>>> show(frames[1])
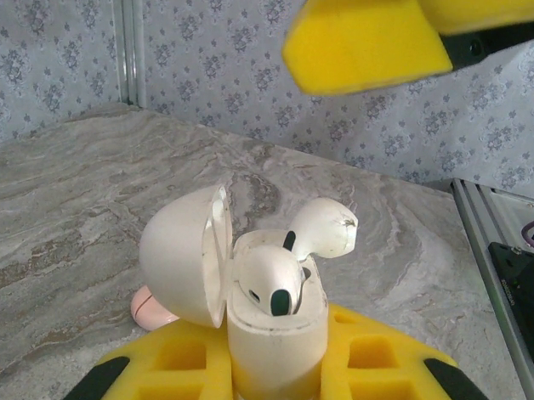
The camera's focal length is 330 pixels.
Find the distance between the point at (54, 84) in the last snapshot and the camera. ~56.1 centimetres
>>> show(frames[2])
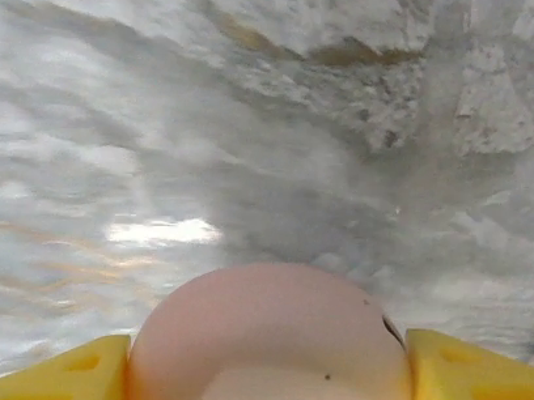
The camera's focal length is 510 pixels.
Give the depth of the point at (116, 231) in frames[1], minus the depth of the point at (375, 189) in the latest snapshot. 28.7 centimetres
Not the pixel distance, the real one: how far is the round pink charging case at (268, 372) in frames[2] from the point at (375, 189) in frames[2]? ~4.2 centimetres
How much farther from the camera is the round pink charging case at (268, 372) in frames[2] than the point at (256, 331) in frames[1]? 2.1 centimetres
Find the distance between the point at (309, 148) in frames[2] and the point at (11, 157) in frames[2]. ~6.7 centimetres
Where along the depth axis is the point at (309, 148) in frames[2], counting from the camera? ~9.9 centimetres
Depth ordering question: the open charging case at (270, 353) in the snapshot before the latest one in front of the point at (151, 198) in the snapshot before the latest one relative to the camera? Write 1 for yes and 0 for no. 1
